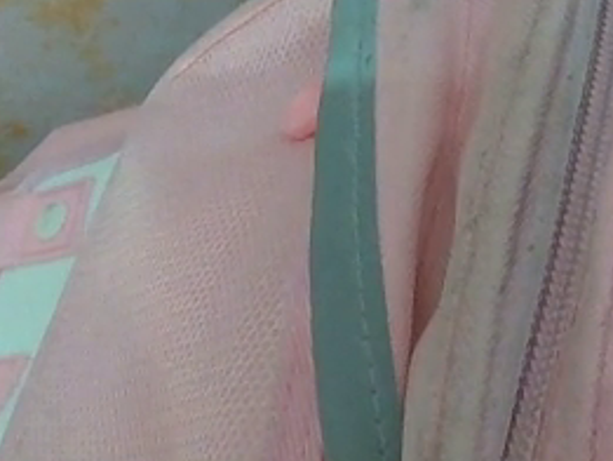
Is the surface at (459, 436) farther from the camera than the surface at (236, 441)?
Answer:
no
Is the surface at (34, 144) farther from the camera than the surface at (499, 410)?
Answer:
yes
Is the surface at (513, 391) farther from the camera than the surface at (142, 24)?
Answer:
no
The surface at (73, 15) closer than 9in to the lens?
Answer:
no
how far away is the surface at (142, 24) from the surface at (236, 441)
Measure in inches. Just the number.
Answer:
12.6
I want to know how far the surface at (34, 144) is from the surface at (513, 391). Measure in inches. Just the number.
Answer:
15.3
Judging from the image, how far is the surface at (499, 410) from the surface at (459, 436) (inches)? Just the number.
Answer:
0.2
